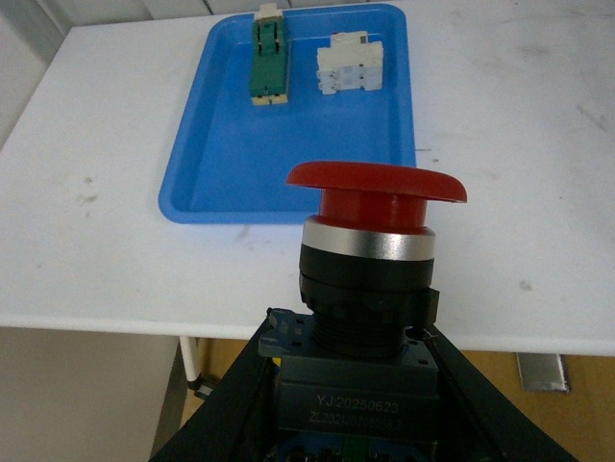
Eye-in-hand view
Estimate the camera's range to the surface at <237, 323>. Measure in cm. 35 cm
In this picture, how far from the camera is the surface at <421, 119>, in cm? 44 cm
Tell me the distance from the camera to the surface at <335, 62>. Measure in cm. 44 cm
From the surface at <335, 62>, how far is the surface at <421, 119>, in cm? 12 cm
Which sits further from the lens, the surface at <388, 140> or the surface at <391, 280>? the surface at <388, 140>
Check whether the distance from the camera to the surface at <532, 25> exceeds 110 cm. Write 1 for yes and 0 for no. 0
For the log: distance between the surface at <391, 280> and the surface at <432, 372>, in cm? 2 cm
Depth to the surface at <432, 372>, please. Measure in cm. 7 cm
